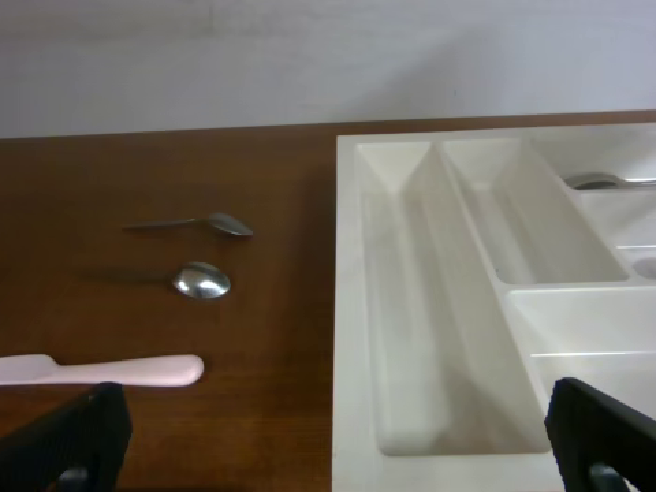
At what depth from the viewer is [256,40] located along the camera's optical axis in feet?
1.715

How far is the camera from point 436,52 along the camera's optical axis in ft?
1.714

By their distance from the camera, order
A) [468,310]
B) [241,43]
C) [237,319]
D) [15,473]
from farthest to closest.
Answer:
[241,43] > [237,319] > [468,310] > [15,473]

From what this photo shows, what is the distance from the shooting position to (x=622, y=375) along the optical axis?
25.3cm

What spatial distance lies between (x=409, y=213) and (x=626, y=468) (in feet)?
1.117

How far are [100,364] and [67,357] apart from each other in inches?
1.10

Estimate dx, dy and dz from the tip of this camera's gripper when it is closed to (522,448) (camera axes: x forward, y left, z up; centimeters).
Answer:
(10.9, -9.0, -6.2)

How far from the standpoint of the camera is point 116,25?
52.0cm

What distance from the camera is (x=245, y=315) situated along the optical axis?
316 millimetres

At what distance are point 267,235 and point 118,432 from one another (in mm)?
301

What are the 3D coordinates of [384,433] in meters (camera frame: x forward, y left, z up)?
(0.236, -0.030, -0.101)

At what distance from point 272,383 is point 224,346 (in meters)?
0.046

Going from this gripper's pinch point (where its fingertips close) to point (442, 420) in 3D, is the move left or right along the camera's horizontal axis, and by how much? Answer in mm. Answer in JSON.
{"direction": "right", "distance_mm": 60}

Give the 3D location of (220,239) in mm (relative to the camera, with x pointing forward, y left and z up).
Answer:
(389, 93, 5)

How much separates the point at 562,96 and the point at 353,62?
0.267 metres

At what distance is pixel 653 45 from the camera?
1.673 ft

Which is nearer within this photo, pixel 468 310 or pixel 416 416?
pixel 416 416

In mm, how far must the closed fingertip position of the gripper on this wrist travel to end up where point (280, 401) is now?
174

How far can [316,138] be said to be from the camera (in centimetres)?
54.4

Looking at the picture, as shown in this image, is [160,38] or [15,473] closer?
[15,473]

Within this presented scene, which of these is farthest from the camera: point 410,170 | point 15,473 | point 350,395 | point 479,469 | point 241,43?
point 241,43

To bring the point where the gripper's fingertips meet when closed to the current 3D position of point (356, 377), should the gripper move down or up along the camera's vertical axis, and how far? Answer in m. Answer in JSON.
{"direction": "down", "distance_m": 0.027}

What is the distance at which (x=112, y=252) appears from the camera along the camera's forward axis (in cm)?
38.5

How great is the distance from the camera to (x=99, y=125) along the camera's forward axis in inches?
23.13

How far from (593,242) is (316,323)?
191mm

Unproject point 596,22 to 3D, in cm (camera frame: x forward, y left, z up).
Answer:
(49.8, -31.0, 25.8)

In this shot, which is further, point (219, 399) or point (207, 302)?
point (207, 302)
